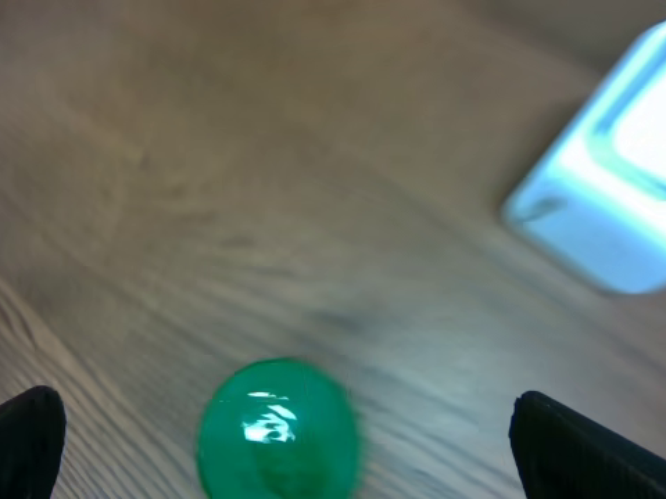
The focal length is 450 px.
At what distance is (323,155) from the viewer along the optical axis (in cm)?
30.9

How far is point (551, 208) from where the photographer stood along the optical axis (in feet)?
0.86

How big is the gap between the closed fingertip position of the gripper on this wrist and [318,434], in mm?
86

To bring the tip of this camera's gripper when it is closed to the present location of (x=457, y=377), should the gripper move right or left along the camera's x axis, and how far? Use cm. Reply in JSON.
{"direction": "right", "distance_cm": 7.8}

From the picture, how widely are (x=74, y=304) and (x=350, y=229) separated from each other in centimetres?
18.1

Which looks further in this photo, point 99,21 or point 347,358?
point 99,21

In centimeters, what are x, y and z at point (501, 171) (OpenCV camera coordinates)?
(11.2, -5.2, 30.9)

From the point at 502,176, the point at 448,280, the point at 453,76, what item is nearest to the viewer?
the point at 448,280

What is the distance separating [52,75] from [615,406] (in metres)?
0.44

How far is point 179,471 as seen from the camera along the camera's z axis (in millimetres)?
241

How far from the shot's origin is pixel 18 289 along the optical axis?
27.1cm

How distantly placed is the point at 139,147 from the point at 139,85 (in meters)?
0.06

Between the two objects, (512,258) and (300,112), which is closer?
(512,258)

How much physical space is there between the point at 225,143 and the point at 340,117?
83 mm

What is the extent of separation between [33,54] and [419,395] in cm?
37.6

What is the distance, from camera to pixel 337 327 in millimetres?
271

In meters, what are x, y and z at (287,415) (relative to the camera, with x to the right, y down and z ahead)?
(-0.018, 0.064, 0.174)

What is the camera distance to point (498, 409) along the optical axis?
0.26 meters

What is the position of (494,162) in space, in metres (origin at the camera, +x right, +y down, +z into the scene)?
(0.108, -0.058, 0.311)

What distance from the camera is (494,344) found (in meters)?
0.27

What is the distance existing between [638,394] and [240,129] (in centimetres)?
29.3

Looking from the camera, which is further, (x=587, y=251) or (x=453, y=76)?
(x=453, y=76)

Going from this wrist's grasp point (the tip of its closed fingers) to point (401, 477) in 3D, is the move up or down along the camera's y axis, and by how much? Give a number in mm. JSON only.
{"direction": "down", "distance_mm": 89}

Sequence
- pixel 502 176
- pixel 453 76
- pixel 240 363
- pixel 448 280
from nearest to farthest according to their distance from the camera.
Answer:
pixel 240 363, pixel 448 280, pixel 502 176, pixel 453 76

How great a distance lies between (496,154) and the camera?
0.31m

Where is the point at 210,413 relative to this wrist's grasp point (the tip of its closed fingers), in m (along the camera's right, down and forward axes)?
(-0.040, 0.030, 0.079)

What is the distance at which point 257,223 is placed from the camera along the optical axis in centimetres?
29.1
